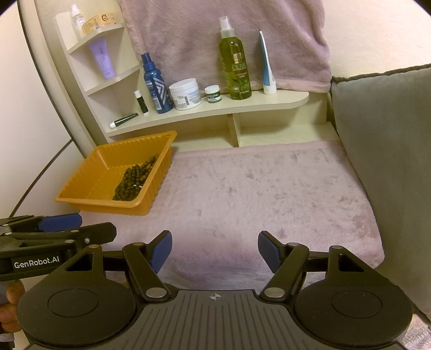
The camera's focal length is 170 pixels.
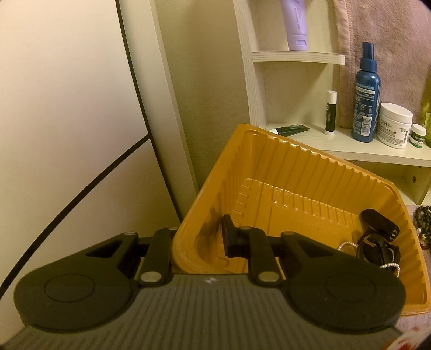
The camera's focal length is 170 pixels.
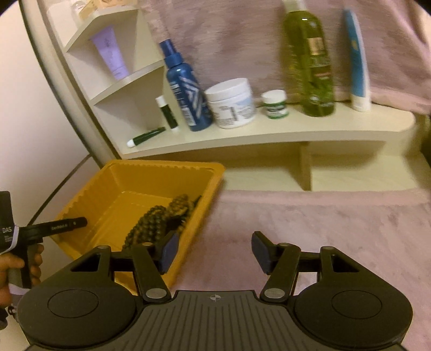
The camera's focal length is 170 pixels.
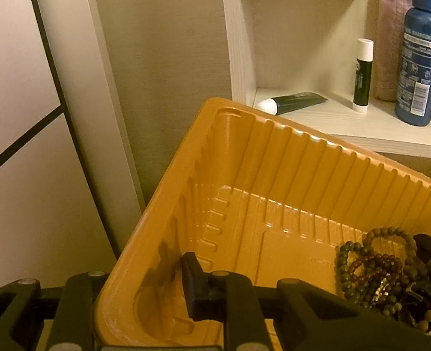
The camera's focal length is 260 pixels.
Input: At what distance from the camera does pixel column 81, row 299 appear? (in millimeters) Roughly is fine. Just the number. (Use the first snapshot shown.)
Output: 41
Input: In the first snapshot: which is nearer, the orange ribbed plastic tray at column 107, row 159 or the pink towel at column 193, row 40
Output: pink towel
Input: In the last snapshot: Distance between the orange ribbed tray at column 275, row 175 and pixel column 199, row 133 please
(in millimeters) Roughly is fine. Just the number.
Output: 73
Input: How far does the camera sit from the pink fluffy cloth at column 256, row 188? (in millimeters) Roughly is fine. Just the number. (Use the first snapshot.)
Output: 309
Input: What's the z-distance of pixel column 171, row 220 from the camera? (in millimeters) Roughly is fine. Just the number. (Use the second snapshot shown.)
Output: 485
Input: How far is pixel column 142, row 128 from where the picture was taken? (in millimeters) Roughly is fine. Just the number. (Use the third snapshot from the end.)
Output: 353
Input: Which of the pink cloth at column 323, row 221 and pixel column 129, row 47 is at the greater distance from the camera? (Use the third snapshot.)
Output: pixel column 129, row 47
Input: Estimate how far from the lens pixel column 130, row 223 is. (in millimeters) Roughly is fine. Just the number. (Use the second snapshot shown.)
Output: 347
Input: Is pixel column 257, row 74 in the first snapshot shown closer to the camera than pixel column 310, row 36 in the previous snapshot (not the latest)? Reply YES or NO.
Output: NO.
